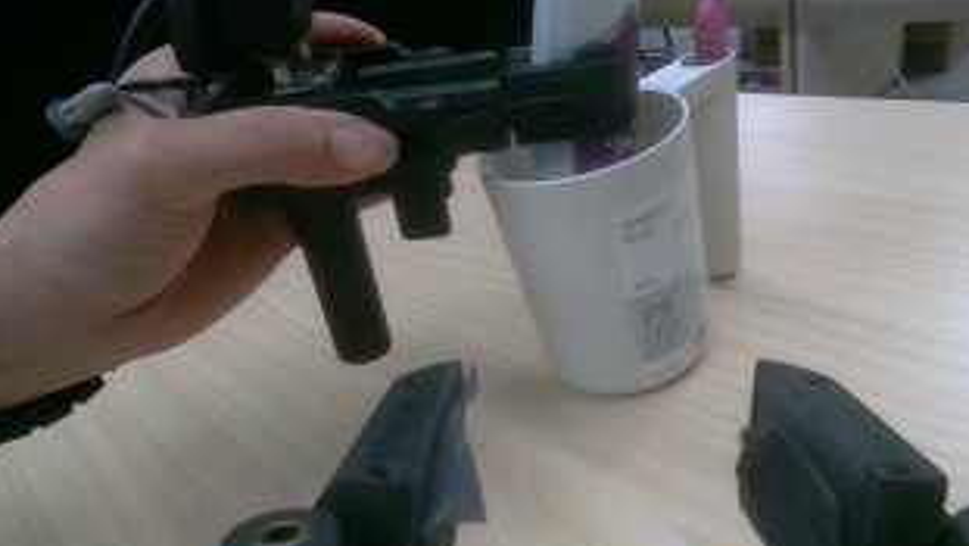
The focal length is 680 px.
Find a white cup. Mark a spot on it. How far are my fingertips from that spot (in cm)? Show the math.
Where the fingertips would meet: pixel (600, 420), depth ≈ 11.2 cm
White cup: pixel (599, 229), depth ≈ 21.7 cm
Ahead = object depth − fingertip depth = 21.7 − 11.2 = 10.5 cm
Right of the fingertips ≈ 0.8 cm
Down from the fingertips ≈ -5.3 cm
Distance = √(ahead² + right² + down²) = √(10.5² + 0.8² + (-5.3)²) = 11.8 cm
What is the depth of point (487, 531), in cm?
23.6
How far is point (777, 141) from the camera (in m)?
0.403
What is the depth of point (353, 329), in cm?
25.6
